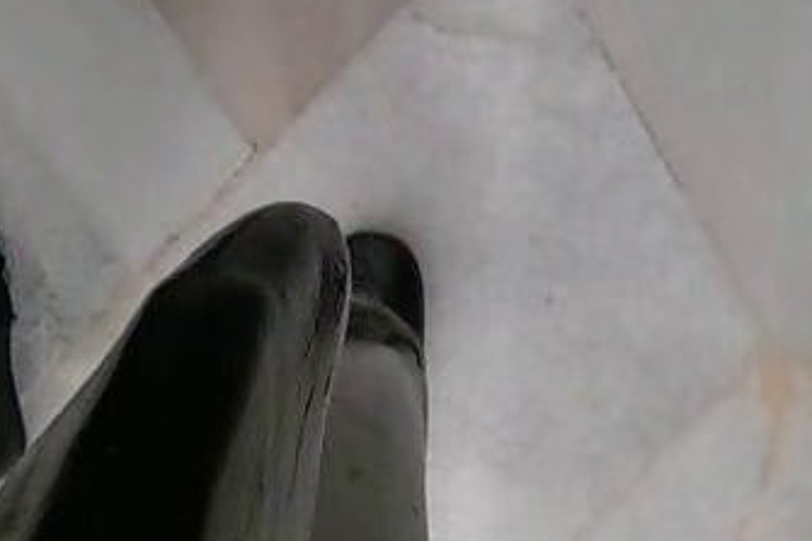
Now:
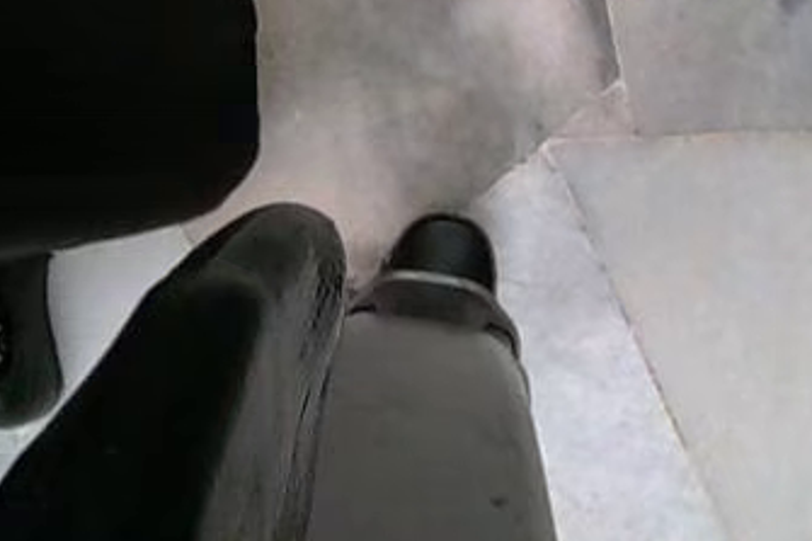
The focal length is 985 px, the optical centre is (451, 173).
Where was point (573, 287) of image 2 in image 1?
[555, 37]
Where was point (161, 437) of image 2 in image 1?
on the gripper
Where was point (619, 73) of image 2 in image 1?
out of view
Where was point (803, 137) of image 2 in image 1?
out of view
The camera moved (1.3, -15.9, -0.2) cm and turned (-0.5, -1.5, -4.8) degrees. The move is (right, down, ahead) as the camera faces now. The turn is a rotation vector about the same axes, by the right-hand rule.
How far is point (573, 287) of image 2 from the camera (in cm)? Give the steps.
Same point in image 1: (555, 37)
Lens distortion: small
Without the rotation = (555, 37) rotated by (0.5, 1.5, 4.8) degrees = (593, 38)
Disparity in y = 38 − 287 = -249 px
Pixels from centre = 38 − 173 = -135 px
Depth = (focal length × move down − pixels from centre × move ahead) ÷ disparity = (985 × (-15.9) − (-135) × (-0.2)) ÷ (-249) = (-15661.5 − 27) ÷ (-249) = -15688.5 ÷ (-249) = 63.0 cm
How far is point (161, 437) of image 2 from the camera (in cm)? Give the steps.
Same point in image 1: it moves with the camera, so can't triangulate
Depth ≈ 6.1 cm
